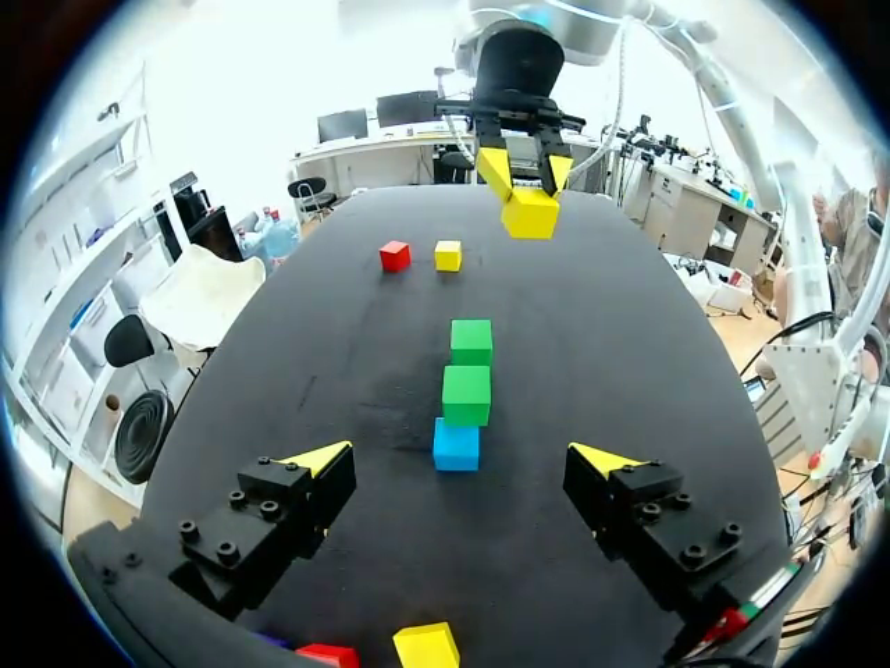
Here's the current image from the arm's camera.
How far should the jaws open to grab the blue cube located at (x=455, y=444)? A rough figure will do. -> 3cm
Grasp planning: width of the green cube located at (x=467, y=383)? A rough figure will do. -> 3cm
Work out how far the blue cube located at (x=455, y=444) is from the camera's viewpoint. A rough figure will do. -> 19cm
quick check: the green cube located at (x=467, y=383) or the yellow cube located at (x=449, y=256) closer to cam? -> the green cube
